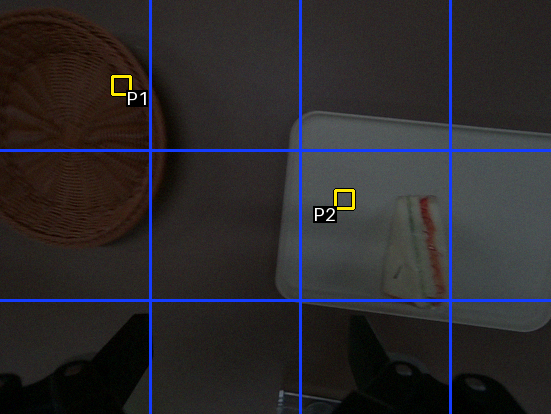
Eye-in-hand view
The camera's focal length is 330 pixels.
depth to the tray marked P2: 45.1 centimeters
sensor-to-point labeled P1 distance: 43.2 centimeters
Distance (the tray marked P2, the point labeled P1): 32.9 centimeters
